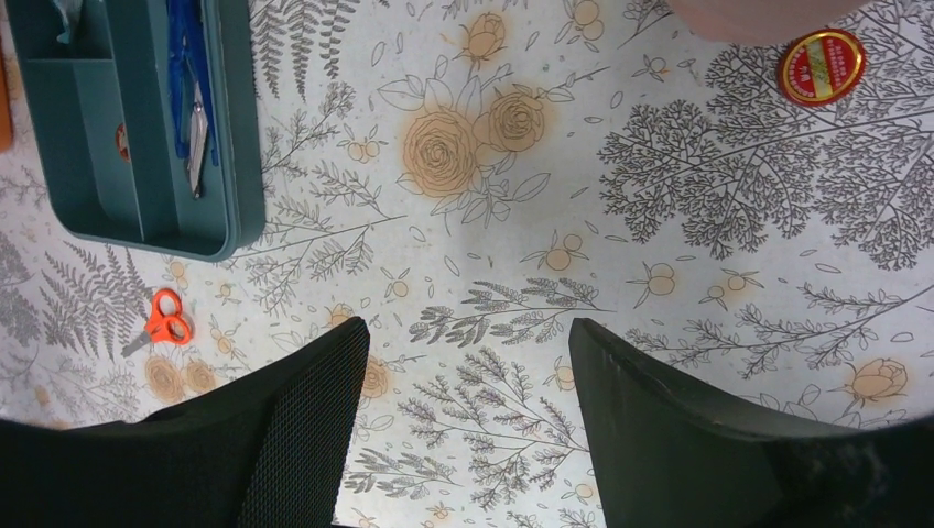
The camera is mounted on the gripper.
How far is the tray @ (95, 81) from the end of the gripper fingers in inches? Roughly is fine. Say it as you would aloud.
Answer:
twelve inches
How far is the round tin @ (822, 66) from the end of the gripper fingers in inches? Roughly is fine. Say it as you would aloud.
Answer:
six inches
